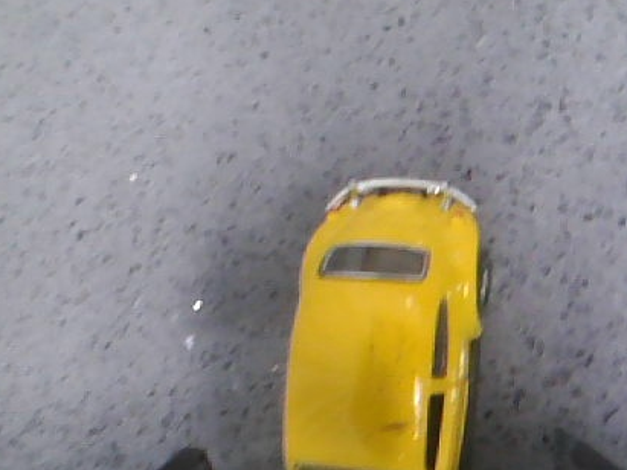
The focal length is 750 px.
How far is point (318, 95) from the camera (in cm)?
21.2
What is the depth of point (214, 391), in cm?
21.7
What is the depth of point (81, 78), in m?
0.235
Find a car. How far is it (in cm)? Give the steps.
Position in the image: (395, 272)
Edges: (287, 388), (468, 403)
Apparent size = √((468 - 287)² + (403 - 388)²) = 182 px
True size ≈ 4.5 cm
Depth = focal length · true size / apparent size = 750 · 4.5 / 182 = 18.5 cm
